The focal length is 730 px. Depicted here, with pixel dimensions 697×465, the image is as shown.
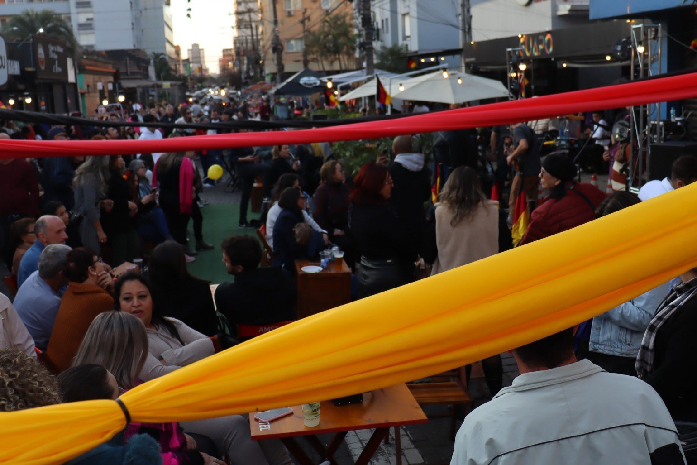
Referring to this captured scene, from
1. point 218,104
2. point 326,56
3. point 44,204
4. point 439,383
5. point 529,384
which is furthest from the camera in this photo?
point 326,56

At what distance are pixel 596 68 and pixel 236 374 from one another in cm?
2230

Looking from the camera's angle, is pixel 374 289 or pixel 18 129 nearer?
pixel 374 289

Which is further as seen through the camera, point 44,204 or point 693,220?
point 44,204

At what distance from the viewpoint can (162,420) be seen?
62.6 inches

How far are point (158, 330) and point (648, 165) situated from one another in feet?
26.6

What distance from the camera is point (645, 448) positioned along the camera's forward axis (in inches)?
72.5

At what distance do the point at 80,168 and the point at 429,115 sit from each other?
5.99 metres

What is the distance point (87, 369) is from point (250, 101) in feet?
138

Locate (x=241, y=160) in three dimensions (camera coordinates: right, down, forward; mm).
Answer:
(-1810, -1220, 12511)

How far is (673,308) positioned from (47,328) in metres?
3.75

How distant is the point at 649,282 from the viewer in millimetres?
1764

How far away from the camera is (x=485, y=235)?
17.4ft

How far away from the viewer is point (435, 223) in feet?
18.2

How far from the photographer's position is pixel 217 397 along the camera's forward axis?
1.59 m

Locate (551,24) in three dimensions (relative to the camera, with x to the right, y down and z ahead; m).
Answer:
(6.61, -6.78, 23.38)

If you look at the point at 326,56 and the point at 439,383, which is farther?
the point at 326,56

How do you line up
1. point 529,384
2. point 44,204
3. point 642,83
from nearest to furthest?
point 529,384, point 642,83, point 44,204

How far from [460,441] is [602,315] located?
1.99 metres

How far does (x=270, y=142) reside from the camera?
120 inches

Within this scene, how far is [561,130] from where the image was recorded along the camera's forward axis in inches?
733

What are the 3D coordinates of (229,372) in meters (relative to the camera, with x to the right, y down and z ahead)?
(-0.26, 0.30, 1.60)

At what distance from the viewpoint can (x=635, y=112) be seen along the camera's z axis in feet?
37.6
